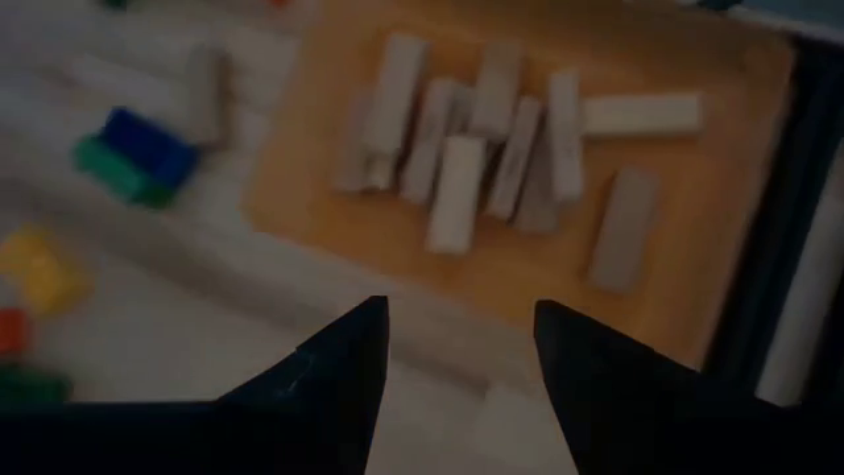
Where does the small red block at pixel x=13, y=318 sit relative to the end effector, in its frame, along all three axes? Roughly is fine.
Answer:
left: 33 cm, down: 11 cm, forward: 19 cm
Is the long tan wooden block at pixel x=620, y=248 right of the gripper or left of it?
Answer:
right
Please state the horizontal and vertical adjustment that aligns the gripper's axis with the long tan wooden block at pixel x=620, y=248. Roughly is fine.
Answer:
right: 11 cm, down: 4 cm
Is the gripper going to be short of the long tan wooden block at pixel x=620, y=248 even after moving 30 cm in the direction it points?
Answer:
no
